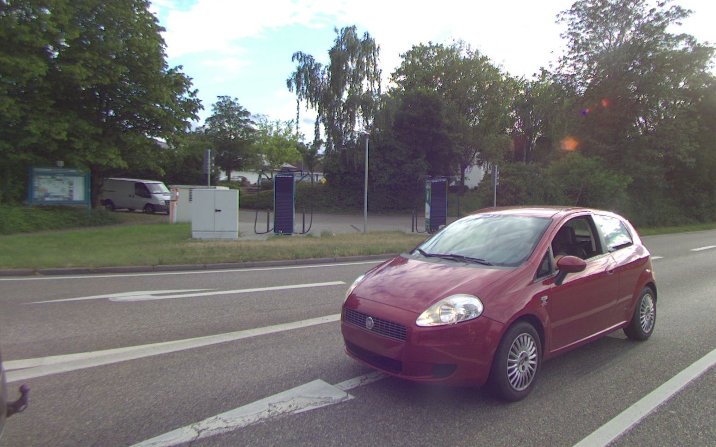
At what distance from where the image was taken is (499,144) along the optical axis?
4187 centimetres

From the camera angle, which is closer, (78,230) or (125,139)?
(78,230)

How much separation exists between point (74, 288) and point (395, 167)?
29.9 meters

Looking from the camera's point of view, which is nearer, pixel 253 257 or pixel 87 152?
pixel 253 257

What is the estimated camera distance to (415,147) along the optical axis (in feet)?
121

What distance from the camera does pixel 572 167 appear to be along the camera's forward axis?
91.5 ft

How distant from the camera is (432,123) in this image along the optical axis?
3656 cm

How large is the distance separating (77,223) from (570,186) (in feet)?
82.7

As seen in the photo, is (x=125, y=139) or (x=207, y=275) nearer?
(x=207, y=275)

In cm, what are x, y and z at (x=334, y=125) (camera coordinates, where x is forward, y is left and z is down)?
(3431, 171, -708)

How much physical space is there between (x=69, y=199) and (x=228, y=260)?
13538 mm

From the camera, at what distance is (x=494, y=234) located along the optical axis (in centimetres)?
559

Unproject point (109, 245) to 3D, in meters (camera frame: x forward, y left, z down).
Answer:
(13.28, 6.96, 0.57)

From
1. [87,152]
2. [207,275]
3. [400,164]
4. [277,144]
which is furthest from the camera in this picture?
[277,144]

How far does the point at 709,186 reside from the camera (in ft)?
129

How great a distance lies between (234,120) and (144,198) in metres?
22.8

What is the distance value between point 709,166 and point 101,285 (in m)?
40.3

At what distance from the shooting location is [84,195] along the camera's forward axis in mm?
20414

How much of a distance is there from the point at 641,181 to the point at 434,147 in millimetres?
14961

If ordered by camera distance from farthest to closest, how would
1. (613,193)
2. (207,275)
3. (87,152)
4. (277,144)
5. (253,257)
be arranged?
(277,144)
(613,193)
(87,152)
(253,257)
(207,275)

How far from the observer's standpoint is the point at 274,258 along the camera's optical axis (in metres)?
11.0

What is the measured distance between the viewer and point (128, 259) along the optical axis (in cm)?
1021

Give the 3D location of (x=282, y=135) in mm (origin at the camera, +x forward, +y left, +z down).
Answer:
(71838, 11704, -13227)
